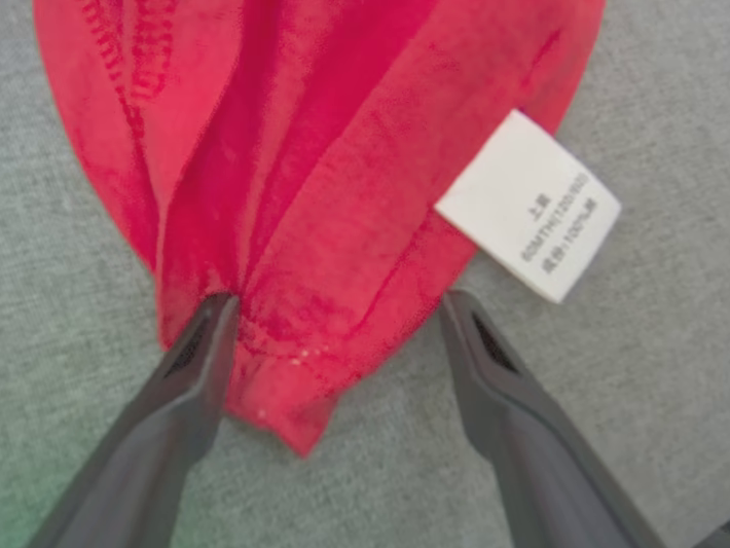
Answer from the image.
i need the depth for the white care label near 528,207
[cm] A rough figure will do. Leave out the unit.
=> 11
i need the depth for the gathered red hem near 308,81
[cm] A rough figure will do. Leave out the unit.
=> 11
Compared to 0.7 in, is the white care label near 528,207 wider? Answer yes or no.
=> Yes.
